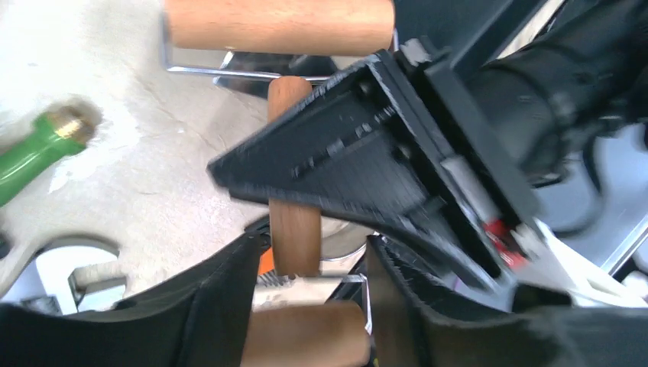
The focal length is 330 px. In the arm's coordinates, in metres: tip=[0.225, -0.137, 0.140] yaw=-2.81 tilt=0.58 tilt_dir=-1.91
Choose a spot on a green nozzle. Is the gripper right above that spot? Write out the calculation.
Green nozzle: pixel (63, 131)
Spot straight below the gripper: (311, 240)
Gap right in the picture ≈ -0.112 m
Gap up in the picture ≈ 0.034 m
Picture right, in the arm's axes = (cos(yaw), sin(yaw)) = (cos(-2.81), sin(-2.81)) = (-0.946, -0.326)
Picture up, in the arm's axes = (-sin(yaw), cos(yaw)) = (0.326, -0.946)
Move = gap right · picture right + gap up · picture up = -0.112 · (-0.946, -0.326) + 0.034 · (0.326, -0.946) = (0.117, 0.004) m
Target = tip + move = (0.225, -0.137) + (0.117, 0.004) = (0.342, -0.133) m
Distance to move = √(0.117² + 0.004²) = 0.117 m
Lined up (within 0.02 m)? 0.117 ≥ 0.02, so no
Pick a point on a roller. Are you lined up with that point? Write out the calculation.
Roller: pixel (296, 219)
Spot straight below the gripper: (311, 240)
Gap right in the picture ≈ -0.009 m
Gap up in the picture ≈ 0.016 m
Picture right, in the arm's axes = (cos(yaw), sin(yaw)) = (cos(-2.81), sin(-2.81)) = (-0.946, -0.326)
Picture up, in the arm's axes = (-sin(yaw), cos(yaw)) = (0.326, -0.946)
Move = gap right · picture right + gap up · picture up = -0.009 · (-0.946, -0.326) + 0.016 · (0.326, -0.946) = (0.014, -0.012) m
Target = tip + move = (0.225, -0.137) + (0.014, -0.012) = (0.239, -0.149) m
Distance to move = √(0.014² + (-0.012)²) = 0.018 m
Lined up (within 0.02 m)? 0.018 < 0.02, so yes
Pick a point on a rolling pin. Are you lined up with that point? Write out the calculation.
Rolling pin: pixel (298, 27)
Spot straight below the gripper: (311, 240)
Gap right in the picture ≈ 0.001 m
Gap up in the picture ≈ 0.087 m
Picture right, in the arm's axes = (cos(yaw), sin(yaw)) = (cos(-2.81), sin(-2.81)) = (-0.946, -0.326)
Picture up, in the arm's axes = (-sin(yaw), cos(yaw)) = (0.326, -0.946)
Move = gap right · picture right + gap up · picture up = 0.001 · (-0.946, -0.326) + 0.087 · (0.326, -0.946) = (0.027, -0.083) m
Target = tip + move = (0.225, -0.137) + (0.027, -0.083) = (0.252, -0.220) m
Distance to move = √(0.027² + (-0.083)²) = 0.087 m
Lined up (within 0.02 m)? 0.087 ≥ 0.02, so no
